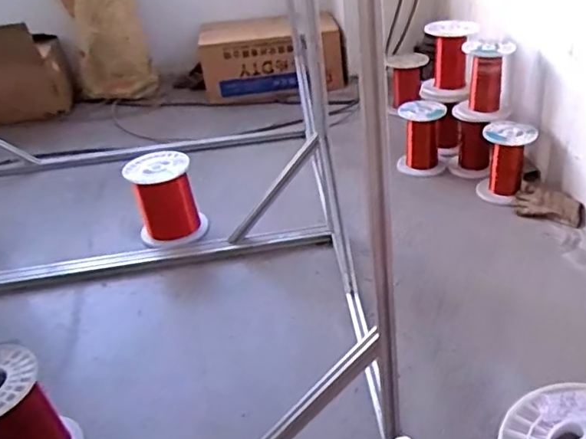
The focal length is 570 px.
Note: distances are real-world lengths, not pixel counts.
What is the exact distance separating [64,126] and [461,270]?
1971 mm

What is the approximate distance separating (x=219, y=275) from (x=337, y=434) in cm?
68.6

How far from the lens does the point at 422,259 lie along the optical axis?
159.2cm

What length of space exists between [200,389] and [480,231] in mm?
923

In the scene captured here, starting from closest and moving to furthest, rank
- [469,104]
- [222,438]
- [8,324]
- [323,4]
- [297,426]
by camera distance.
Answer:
[297,426] < [222,438] < [323,4] < [8,324] < [469,104]

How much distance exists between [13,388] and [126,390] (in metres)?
0.36

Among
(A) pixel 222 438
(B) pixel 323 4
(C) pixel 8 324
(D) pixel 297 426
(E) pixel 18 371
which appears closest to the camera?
(D) pixel 297 426

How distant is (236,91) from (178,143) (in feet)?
2.09

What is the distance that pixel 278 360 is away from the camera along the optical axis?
4.575ft

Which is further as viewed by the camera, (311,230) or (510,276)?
(311,230)

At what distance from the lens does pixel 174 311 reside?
162.1 centimetres

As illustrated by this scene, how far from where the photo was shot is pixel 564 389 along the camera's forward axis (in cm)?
62.9

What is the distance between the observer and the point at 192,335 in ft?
5.03

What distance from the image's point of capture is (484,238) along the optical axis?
5.411ft

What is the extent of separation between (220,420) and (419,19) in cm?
187.6

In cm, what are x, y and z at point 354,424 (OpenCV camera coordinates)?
(13.2, 43.7, 118.0)

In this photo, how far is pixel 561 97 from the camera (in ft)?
5.35

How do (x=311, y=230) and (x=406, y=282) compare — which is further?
(x=311, y=230)

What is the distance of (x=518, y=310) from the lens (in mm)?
1367

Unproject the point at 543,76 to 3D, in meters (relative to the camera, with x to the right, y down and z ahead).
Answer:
(0.780, -0.446, 1.718)

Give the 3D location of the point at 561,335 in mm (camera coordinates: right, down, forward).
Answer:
(634, 274, 1265)

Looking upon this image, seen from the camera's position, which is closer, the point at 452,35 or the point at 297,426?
the point at 297,426

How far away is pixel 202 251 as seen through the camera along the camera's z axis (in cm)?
177.1
